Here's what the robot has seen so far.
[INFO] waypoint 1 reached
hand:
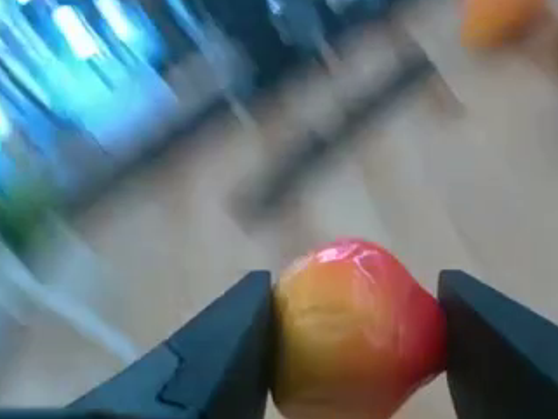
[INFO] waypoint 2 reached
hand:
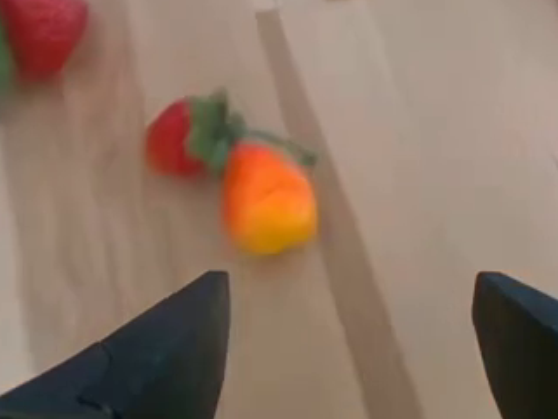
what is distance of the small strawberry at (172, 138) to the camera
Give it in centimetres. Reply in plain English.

17.5 cm.

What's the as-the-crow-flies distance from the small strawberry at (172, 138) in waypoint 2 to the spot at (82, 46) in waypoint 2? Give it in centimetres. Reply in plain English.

Somewhere around 5.4 cm.

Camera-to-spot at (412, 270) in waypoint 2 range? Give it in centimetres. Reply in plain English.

That's 18.0 cm.

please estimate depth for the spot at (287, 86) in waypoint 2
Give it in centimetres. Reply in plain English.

Depth: 19.8 cm.

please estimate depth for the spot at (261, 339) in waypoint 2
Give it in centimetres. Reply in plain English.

About 17.1 cm from the camera.

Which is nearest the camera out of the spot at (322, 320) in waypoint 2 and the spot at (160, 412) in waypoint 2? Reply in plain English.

The spot at (160, 412) in waypoint 2, it seems.

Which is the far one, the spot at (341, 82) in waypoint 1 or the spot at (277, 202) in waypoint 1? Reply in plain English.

The spot at (341, 82) in waypoint 1 is the more distant one.

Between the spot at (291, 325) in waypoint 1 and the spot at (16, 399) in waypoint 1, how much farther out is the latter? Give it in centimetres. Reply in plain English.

Looks like 37.2 cm.

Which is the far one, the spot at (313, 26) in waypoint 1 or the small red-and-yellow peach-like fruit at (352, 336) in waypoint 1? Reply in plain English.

That would be the spot at (313, 26) in waypoint 1.

